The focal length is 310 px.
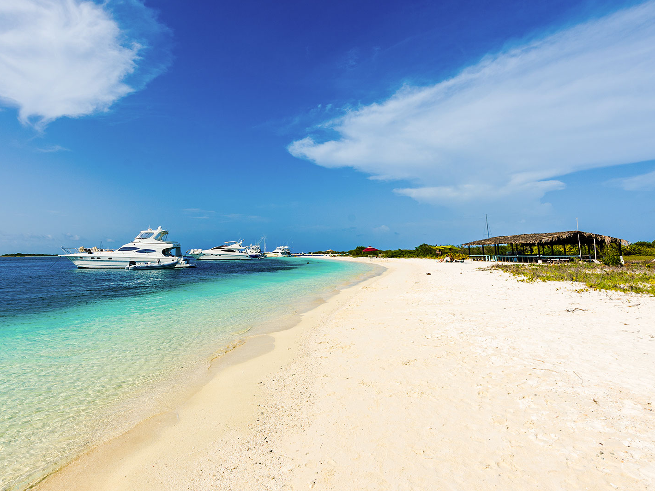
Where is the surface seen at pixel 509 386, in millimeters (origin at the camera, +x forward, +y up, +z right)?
(5146, -2217, 2752)

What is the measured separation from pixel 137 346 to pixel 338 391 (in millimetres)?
6204

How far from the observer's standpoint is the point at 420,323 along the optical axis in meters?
9.38

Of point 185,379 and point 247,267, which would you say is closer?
point 185,379

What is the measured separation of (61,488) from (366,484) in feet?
11.3

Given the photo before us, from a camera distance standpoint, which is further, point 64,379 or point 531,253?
point 531,253

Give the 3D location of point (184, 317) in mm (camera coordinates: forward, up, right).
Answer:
(11716, -2980, -5849)

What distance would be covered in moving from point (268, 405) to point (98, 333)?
7894 millimetres

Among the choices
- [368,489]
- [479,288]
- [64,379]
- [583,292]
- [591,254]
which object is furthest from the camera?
[591,254]

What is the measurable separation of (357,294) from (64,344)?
43.3ft

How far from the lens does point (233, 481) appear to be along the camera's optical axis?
10.4 feet

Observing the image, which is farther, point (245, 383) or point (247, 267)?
point (247, 267)

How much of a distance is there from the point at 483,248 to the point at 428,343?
4336 cm

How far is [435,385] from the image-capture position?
5.28 m

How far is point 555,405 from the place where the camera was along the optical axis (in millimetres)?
4588

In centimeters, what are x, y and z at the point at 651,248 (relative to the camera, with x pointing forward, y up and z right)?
(3566, -40, 3244)

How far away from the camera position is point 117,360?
6958mm

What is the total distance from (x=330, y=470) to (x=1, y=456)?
4.38 metres

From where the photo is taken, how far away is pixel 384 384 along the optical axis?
5.40 m

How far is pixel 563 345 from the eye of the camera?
6943 mm

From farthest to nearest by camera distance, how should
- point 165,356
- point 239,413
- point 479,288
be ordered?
point 479,288 > point 165,356 > point 239,413

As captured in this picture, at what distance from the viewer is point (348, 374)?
595cm

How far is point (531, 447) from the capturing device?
3.71 meters
